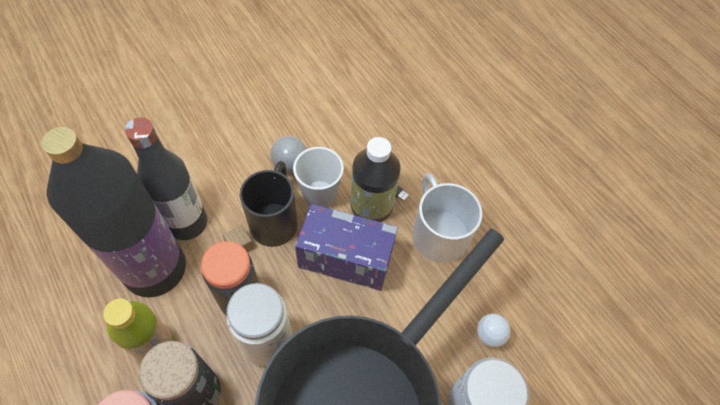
- the bottle @ <166, 182> range from camera: 26.9 inches
- the cup @ <318, 174> z-depth: 33.4 inches
- farther item, the ball @ <287, 151> vs the spot at <63, 146>: The ball @ <287, 151>
- larger camera distance the spot at <346, 115> or the spot at <267, 228>: The spot at <346, 115>
- the spot at <482, 156> camera distance: 35.5 inches
- viewer distance to the spot at <182, 243>: 31.9 inches
- the ball @ <287, 151> / the bottle @ <166, 182> distance: 7.8 inches
- the spot at <308, 94> camera distance: 37.3 inches
